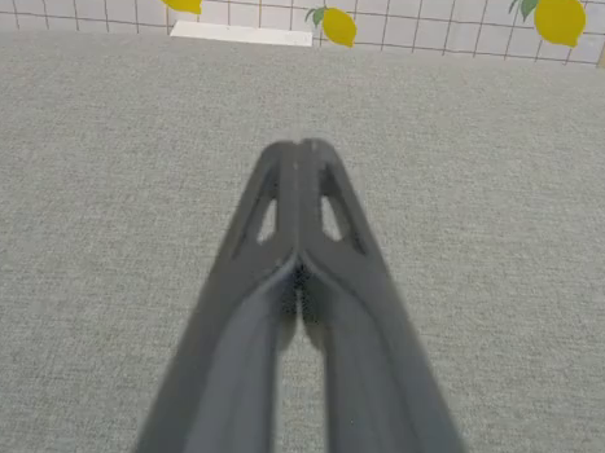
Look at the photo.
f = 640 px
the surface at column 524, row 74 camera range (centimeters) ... 45.2
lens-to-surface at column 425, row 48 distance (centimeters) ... 98.4
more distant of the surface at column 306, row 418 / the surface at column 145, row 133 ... surface at column 145, row 133
